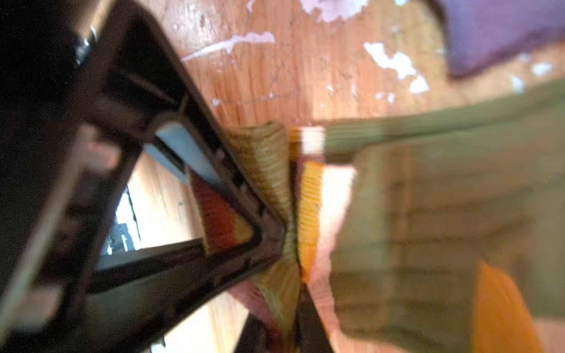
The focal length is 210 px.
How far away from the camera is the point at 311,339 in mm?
64

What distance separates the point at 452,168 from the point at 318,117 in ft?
0.193

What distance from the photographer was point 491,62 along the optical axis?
0.083 metres

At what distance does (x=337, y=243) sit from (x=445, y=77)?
80 mm

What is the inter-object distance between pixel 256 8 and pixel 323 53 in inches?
1.37

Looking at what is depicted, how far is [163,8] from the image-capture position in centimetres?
9.7

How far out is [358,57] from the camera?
0.090 m

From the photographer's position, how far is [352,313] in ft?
0.340

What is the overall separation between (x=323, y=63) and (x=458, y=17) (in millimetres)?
53

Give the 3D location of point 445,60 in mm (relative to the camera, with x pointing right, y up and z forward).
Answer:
(66, 44, 86)

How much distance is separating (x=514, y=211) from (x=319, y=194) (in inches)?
3.00

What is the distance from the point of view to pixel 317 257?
100 mm

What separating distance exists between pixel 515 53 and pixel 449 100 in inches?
1.04

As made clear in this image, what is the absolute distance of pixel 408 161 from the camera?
91 millimetres

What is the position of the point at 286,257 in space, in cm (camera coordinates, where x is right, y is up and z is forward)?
(0.1, -3.2, 9.1)

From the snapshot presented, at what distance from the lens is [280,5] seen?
9.0 centimetres

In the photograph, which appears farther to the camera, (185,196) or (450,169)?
(185,196)

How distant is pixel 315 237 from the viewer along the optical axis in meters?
0.096

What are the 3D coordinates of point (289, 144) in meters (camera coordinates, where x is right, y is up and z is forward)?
(0.003, 0.014, 0.098)
